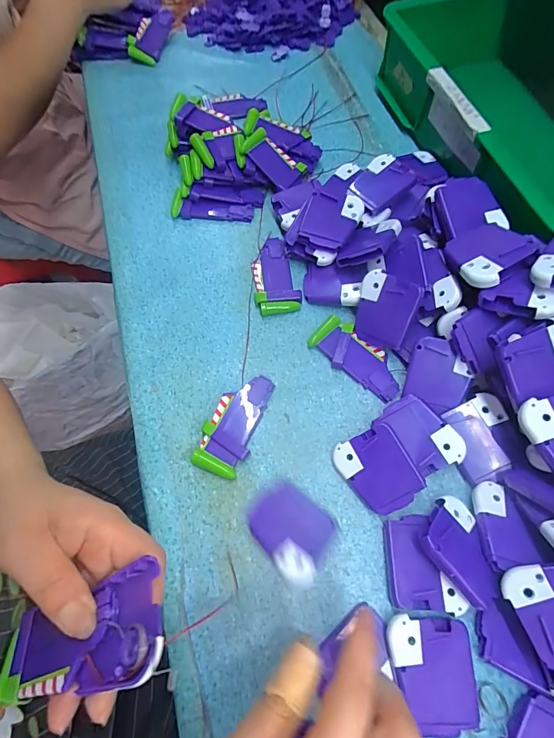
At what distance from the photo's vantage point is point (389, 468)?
0.962ft

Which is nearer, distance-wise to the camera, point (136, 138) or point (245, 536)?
point (245, 536)

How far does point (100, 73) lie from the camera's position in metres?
0.55

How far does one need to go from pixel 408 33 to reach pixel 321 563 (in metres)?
0.57

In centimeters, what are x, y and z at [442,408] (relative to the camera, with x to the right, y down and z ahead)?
(13.6, 3.3, 31.9)

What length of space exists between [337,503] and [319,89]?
0.51 metres

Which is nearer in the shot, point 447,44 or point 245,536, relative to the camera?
point 245,536

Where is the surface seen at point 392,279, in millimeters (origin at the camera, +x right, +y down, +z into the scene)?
(98, -76, 329)

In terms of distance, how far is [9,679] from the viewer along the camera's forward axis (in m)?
0.21

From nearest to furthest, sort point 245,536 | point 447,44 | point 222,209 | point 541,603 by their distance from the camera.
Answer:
point 541,603, point 245,536, point 222,209, point 447,44

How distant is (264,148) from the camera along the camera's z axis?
1.371 ft

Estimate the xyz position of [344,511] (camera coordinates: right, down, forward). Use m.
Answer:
(0.052, 0.111, 0.301)

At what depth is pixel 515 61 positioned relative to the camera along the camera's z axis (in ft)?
1.67

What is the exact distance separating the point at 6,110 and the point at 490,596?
2.265ft

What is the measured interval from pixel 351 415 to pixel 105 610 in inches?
8.59

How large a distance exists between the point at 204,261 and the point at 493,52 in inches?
18.39

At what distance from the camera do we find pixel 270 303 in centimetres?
37.0

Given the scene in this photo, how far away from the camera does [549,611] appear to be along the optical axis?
0.23 m

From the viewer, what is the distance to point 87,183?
706 mm

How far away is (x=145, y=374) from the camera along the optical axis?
0.35 m

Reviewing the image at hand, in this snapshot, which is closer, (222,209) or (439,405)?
(439,405)

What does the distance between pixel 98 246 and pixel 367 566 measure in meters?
0.69

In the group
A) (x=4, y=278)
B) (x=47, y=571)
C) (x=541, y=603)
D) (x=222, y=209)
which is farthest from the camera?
(x=4, y=278)
